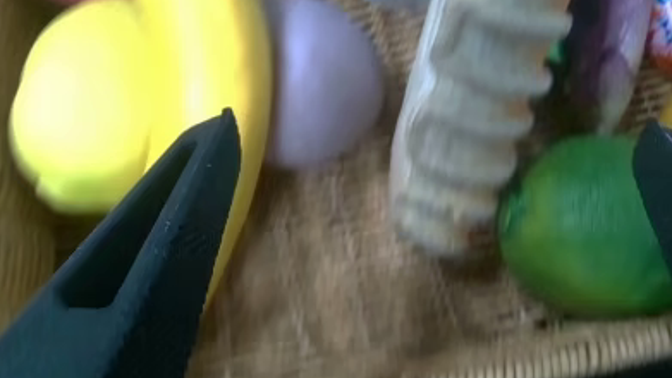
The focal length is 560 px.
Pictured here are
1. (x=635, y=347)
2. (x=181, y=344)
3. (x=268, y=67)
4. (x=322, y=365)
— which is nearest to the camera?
(x=181, y=344)

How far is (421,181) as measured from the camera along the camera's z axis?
0.594 ft

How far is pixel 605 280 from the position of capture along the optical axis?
16.8 centimetres

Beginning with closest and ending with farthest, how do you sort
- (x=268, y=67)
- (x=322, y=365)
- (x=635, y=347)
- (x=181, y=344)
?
(x=181, y=344) → (x=635, y=347) → (x=268, y=67) → (x=322, y=365)

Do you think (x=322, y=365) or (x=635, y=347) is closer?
(x=635, y=347)

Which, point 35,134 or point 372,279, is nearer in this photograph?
point 35,134

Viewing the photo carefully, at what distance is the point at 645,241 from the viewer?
16.5cm

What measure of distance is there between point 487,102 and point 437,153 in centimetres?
2.2

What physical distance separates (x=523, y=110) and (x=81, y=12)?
0.507ft

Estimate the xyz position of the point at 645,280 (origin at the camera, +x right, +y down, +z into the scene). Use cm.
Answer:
(9.7, 2.9, 16.6)

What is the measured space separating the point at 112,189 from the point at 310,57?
8.3cm

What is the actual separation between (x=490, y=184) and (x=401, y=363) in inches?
3.35

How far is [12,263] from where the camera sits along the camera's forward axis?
0.200 metres

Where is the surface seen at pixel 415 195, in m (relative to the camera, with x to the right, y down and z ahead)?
(0.026, 0.002, 0.182)

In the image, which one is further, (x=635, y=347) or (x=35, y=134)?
(x=35, y=134)

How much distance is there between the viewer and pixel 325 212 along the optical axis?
23.6cm

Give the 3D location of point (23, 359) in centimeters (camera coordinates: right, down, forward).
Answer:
(-3.9, 2.1, 7.6)

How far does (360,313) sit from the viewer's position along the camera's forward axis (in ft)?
0.744

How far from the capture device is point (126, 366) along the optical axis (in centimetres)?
7.9

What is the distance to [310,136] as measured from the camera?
207 millimetres

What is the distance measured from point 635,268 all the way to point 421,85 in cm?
8.8

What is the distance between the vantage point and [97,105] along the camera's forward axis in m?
0.192

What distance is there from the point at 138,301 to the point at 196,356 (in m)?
0.156
